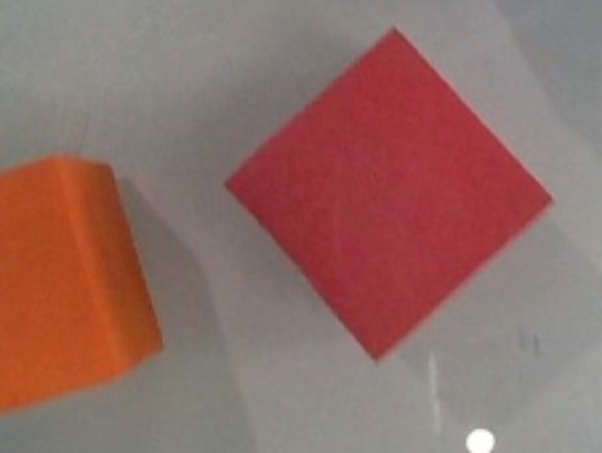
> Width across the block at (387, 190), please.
57 millimetres.
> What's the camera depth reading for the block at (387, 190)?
262 millimetres.
